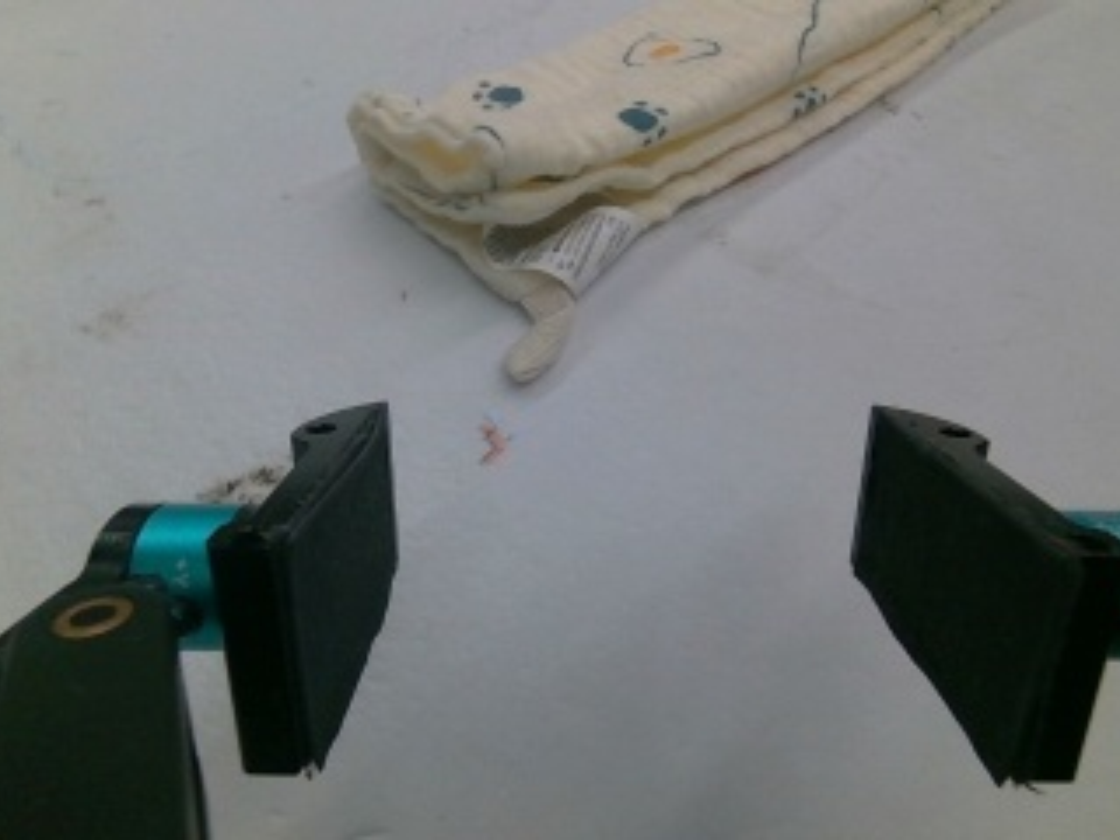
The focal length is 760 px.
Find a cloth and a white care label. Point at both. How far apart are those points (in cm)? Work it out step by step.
Cloth: at (565, 148), depth: about 18.7 cm
White care label: at (565, 250), depth: about 19.5 cm
Gap across the image: about 2.3 cm
Depth gap = 19.5 - 18.7 = 0.8 cm
Distance = sqrt(gap across the image^2 + depth gap^2) = sqrt(2.3^2 + 0.8^2) = 2.4 cm
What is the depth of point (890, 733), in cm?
13.4
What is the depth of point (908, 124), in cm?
25.1
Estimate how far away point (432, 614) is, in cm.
14.7
